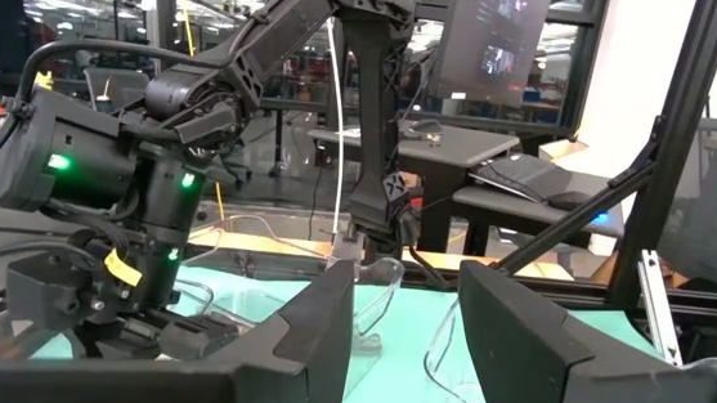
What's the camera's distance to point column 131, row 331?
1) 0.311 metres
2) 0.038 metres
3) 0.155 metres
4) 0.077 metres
1
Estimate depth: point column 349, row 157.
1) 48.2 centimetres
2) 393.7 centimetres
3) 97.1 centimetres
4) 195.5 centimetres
3
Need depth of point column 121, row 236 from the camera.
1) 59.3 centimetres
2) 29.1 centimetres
2
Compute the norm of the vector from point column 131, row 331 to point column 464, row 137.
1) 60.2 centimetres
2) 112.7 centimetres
2
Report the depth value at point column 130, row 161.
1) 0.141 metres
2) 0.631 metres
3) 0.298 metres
3
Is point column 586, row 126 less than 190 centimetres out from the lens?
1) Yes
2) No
2
